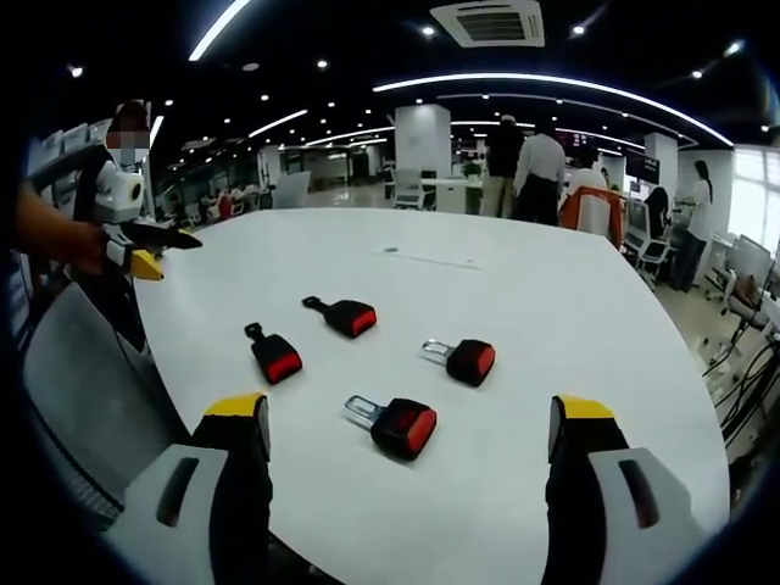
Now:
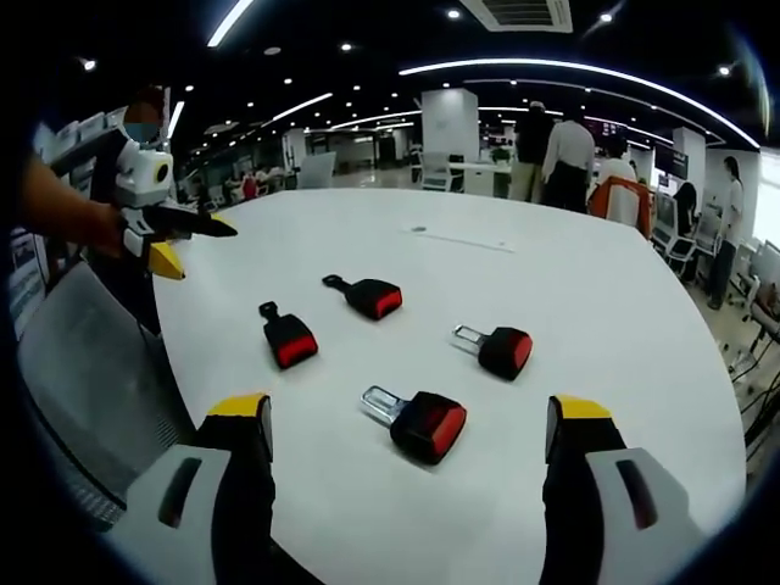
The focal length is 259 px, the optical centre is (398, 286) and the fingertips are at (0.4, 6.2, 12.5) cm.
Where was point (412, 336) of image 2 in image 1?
[386, 351]
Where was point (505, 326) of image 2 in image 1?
[469, 338]
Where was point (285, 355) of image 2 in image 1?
[273, 371]
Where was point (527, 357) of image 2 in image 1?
[490, 366]
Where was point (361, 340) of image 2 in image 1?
[340, 356]
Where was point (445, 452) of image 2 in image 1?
[420, 449]
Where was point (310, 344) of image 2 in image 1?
[295, 361]
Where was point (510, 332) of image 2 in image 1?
[474, 343]
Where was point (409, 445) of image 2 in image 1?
[387, 444]
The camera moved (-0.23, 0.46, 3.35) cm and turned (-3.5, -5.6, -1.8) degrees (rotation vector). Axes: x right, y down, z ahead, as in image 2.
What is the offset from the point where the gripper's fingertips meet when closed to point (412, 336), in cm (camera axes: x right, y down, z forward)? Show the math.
Match in image 1: (386, 351)
Lens distortion: small
Corrected for the turn = (386, 351) rotated by (3.5, 5.6, 1.8) degrees = (410, 334)
Disparity in x = 410 - 412 = -2 px, too small to triangulate
Depth ≈ 31.4 cm
Right of the camera ≈ 1.8 cm
Down from the camera ≈ 6.2 cm
Offset = (right, down, depth) - fingertips = (1.8, 6.2, 31.4) - (0.4, 6.2, 12.5) = (1.4, 0.0, 18.9) cm
If I closed now, would that point be between the fingertips? no
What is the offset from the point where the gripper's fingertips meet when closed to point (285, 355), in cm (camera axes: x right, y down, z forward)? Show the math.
Match in image 1: (273, 371)
Lens distortion: too large to triangulate
Depth ≈ 25.4 cm
Right of the camera ≈ -12.1 cm
Down from the camera ≈ 7.4 cm
Offset = (right, down, depth) - fingertips = (-12.1, 7.4, 25.4) - (0.4, 6.2, 12.5) = (-12.5, 1.2, 12.9) cm
If I closed now, would that point be between the fingertips? no
